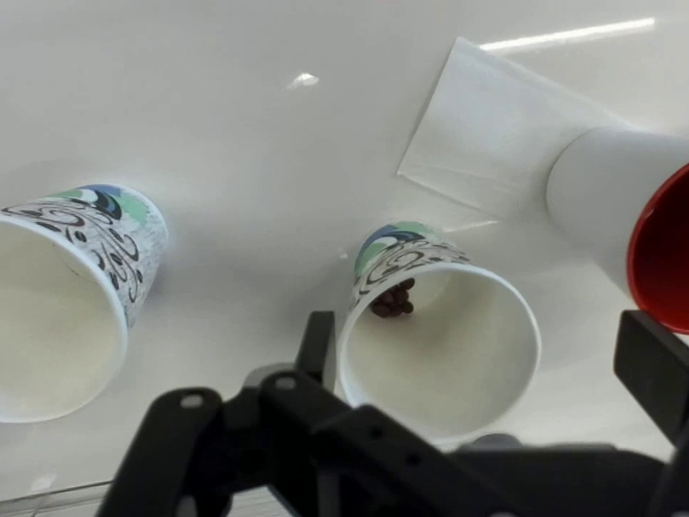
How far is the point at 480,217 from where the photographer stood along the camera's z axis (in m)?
0.312

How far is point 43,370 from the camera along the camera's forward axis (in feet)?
0.803

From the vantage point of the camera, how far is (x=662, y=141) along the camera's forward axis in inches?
9.28

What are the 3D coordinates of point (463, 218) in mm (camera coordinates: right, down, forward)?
(71, -24, 312)

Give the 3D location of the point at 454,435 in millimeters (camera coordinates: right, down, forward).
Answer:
(48, 78, 228)

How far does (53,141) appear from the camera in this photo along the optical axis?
0.956ft

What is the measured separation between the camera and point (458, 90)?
285mm

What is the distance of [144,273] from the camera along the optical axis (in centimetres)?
25.0

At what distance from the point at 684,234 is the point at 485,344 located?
0.128 m

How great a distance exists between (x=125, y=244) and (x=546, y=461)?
0.202 meters

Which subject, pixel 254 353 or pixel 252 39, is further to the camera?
pixel 254 353

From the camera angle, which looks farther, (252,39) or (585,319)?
(585,319)

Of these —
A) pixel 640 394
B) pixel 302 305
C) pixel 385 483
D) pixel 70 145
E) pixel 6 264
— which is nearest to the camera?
pixel 385 483

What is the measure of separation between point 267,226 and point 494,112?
14.4 centimetres

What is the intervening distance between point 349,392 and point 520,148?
17.2cm

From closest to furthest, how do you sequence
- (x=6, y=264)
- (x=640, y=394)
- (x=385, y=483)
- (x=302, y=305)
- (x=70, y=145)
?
1. (x=385, y=483)
2. (x=640, y=394)
3. (x=6, y=264)
4. (x=70, y=145)
5. (x=302, y=305)

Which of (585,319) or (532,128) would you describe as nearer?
(532,128)

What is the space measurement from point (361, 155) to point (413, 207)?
4.4 centimetres

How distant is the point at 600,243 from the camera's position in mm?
239

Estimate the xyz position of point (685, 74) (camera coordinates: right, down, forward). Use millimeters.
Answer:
(192, -104, 285)

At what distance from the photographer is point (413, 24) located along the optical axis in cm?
27.4

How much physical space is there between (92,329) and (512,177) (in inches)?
9.54

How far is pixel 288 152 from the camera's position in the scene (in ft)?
0.969
